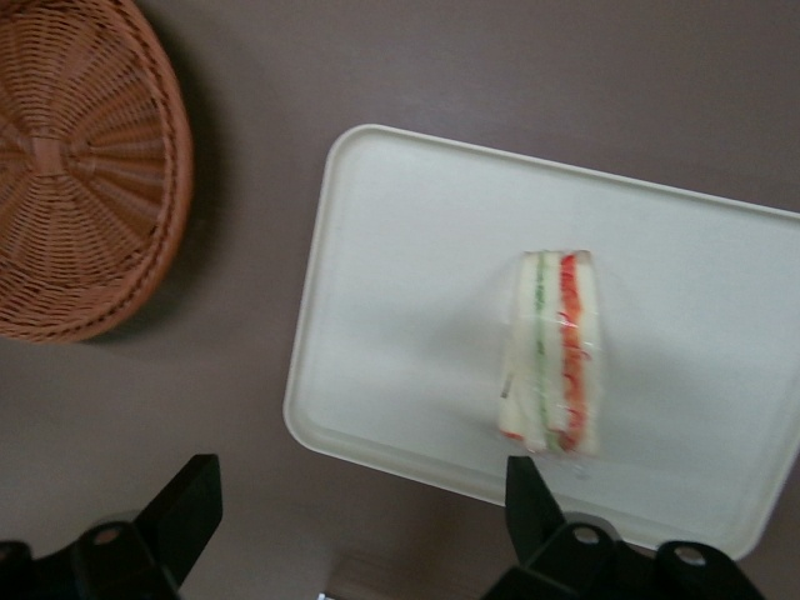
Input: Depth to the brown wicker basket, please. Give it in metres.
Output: Around 0.387m
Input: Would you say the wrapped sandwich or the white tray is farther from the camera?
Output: The white tray
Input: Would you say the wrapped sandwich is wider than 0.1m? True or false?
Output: False
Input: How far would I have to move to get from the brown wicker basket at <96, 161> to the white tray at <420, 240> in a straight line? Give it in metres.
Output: Around 0.268m
